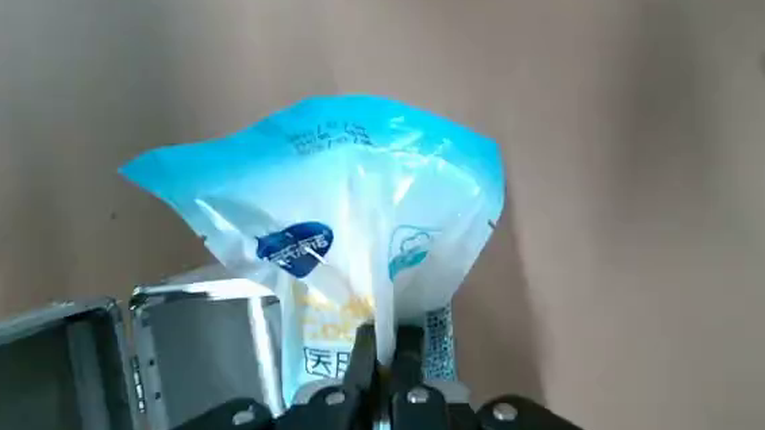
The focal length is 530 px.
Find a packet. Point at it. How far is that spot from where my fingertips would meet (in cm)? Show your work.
Where the fingertips would meet: pixel (393, 350), depth: about 15.6 cm
Packet: pixel (356, 204), depth: about 13.9 cm
Ahead = object depth - fingertip depth = 13.9 - 15.6 = -1.7 cm
Right of the fingertips: about -0.9 cm
Down from the fingertips: about -4.5 cm
Total distance = sqrt(ahead^2 + right^2 + down^2) = sqrt((-1.7)^2 + (-0.9)^2 + (-4.5)^2) = 4.9 cm
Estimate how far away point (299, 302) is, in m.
0.15
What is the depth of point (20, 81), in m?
0.49
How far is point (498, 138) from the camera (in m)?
0.36
